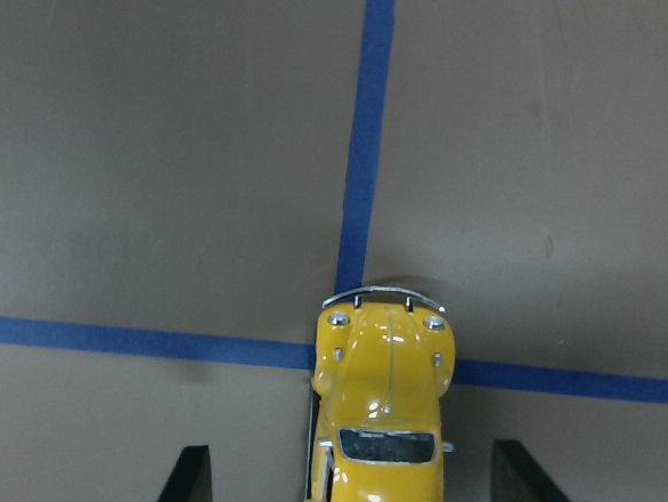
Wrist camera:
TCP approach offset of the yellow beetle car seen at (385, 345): 0.4 in.
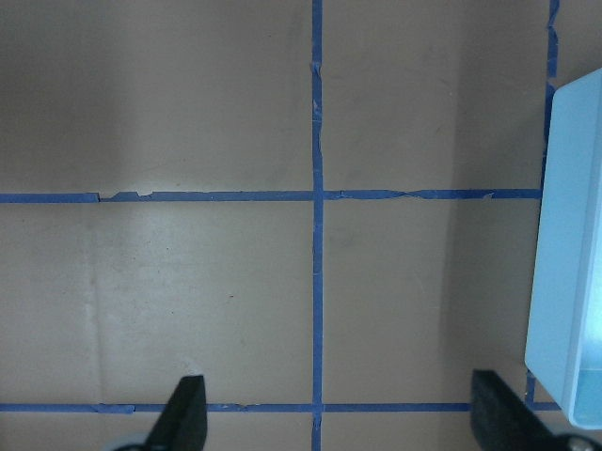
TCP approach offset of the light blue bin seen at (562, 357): 9.0 in.
